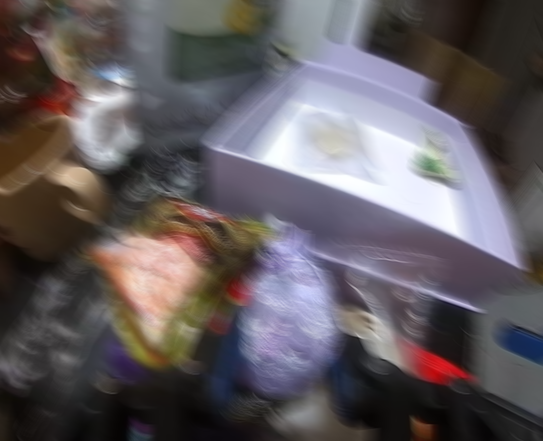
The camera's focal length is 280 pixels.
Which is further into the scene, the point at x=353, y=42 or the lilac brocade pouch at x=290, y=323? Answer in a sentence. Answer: My answer is the point at x=353, y=42.
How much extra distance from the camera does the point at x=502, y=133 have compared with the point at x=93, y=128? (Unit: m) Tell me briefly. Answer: Close to 1.48 m.
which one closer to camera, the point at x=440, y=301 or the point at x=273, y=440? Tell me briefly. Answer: The point at x=273, y=440, I think.
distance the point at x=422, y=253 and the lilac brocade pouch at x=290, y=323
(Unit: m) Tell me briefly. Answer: Around 0.11 m, point to point.
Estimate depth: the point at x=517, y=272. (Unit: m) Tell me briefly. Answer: 0.13 m or so.
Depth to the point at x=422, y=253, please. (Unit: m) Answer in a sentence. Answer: That's 0.15 m.
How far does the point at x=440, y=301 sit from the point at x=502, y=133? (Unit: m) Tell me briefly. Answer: About 2.48 m.
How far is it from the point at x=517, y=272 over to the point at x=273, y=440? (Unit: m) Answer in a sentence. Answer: It's about 0.18 m.
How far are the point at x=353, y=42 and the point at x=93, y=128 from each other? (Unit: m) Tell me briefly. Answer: Best guess: 0.47 m.
